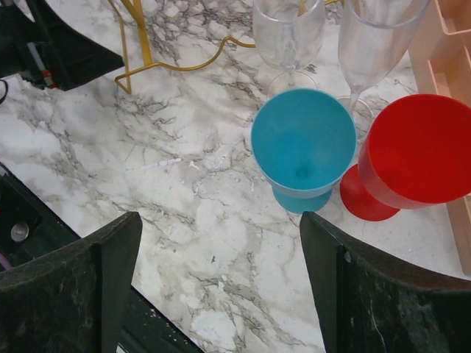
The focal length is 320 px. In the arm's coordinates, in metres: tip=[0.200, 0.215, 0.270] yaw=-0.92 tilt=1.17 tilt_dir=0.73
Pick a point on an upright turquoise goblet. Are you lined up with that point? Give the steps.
Upright turquoise goblet: at (303, 144)
Going straight down, the gripper lands at: (270, 252)
Error right in the picture: about 0.046 m
Error up in the picture: about 0.102 m
Picture right, in the arm's axes = (cos(yaw), sin(yaw)) = (cos(-0.92), sin(-0.92)) = (0.606, -0.796)
Picture up, in the arm's axes = (-sin(yaw), cos(yaw)) = (0.796, 0.606)
Move = error right * picture right + error up * picture up = 0.046 * (0.606, -0.796) + 0.102 * (0.796, 0.606) = (0.109, 0.025) m
Target = tip + move = (0.200, 0.215) + (0.109, 0.025) = (0.309, 0.240) m
Length of the move = sqrt(0.109^2 + 0.025^2) = 0.112 m
Lined up (within 0.02 m)? 0.112 >= 0.02, so no
